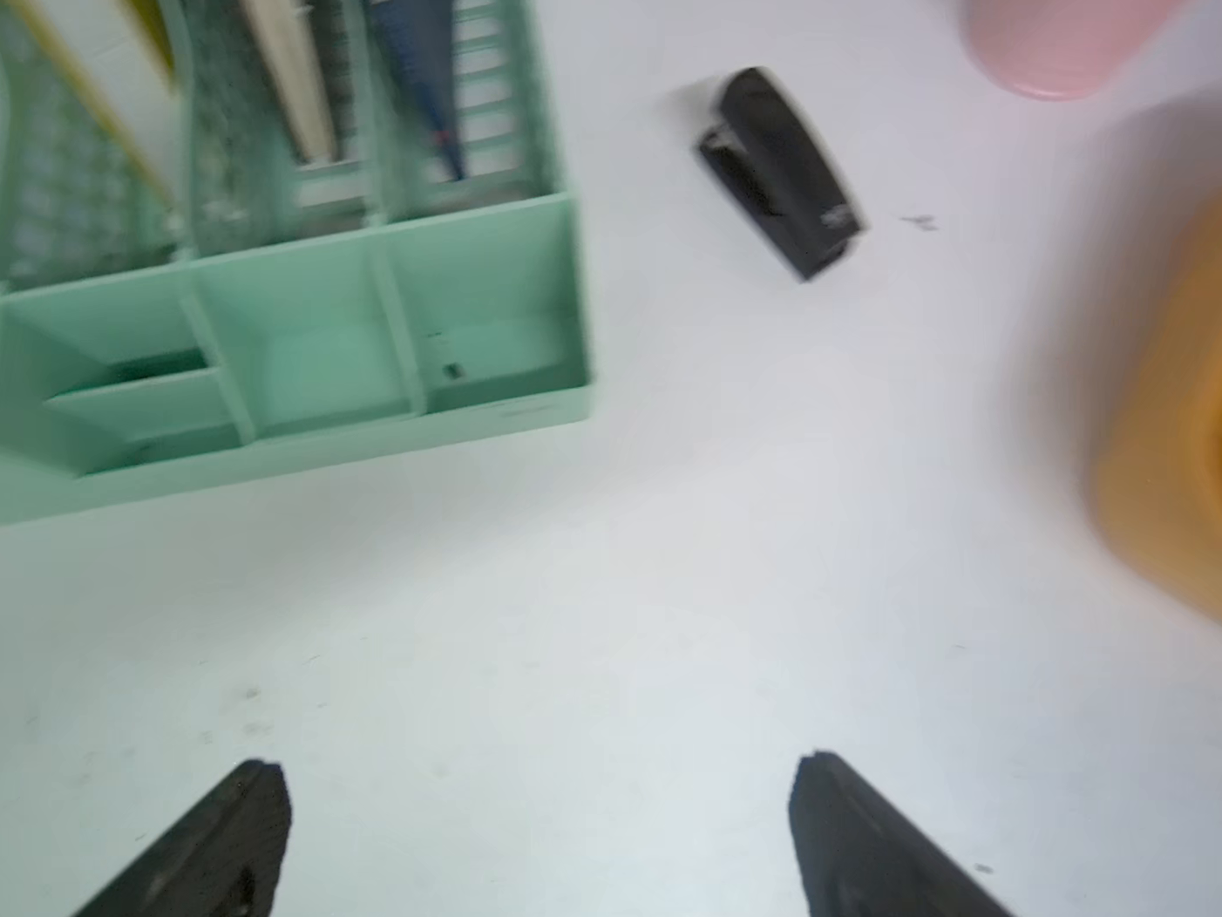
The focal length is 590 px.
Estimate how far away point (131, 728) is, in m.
0.281
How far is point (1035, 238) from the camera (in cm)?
32.5
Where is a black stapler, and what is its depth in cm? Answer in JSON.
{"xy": [765, 159], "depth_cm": 29.8}
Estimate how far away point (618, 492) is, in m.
0.298
